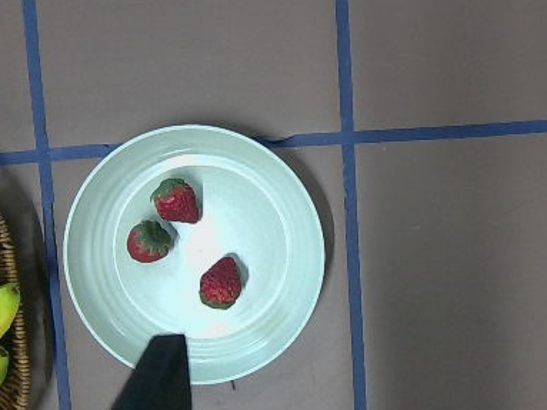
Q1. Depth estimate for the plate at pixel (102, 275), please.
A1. 53.2 centimetres

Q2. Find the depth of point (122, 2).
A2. 51.7 centimetres

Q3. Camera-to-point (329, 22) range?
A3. 50.1 centimetres

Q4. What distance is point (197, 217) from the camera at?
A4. 51.9 centimetres

